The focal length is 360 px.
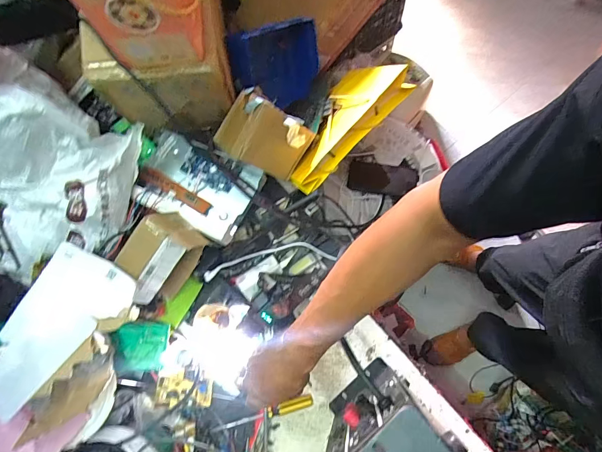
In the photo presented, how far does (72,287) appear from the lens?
546mm

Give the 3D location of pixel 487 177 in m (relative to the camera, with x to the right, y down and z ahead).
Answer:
(0.152, -0.040, 0.283)

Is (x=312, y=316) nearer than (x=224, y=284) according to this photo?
Yes

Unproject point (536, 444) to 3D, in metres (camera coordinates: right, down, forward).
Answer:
(0.667, 0.616, 0.983)

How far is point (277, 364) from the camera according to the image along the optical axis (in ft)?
1.597

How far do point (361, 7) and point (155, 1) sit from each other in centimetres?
57.0

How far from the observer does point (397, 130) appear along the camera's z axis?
0.893 meters

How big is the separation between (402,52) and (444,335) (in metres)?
0.994

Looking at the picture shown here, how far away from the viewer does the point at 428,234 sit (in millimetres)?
353

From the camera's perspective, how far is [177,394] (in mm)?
615

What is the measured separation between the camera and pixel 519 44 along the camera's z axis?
54.34 inches

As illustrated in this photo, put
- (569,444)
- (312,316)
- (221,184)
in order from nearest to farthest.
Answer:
(312,316)
(221,184)
(569,444)

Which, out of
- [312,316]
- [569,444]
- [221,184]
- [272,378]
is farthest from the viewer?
[569,444]

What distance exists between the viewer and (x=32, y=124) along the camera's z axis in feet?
1.756

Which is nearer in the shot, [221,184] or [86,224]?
[86,224]

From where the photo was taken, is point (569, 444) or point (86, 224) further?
point (569, 444)

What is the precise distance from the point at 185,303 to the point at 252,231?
0.536 ft

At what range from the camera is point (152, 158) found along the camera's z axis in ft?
2.340

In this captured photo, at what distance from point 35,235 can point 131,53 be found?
0.972ft

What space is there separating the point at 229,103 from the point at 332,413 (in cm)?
57.9

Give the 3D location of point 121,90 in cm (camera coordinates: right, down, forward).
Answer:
(-26.4, -20.2, 56.7)

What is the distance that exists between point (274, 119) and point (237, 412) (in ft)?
1.649

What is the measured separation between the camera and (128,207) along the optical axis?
2.073 ft
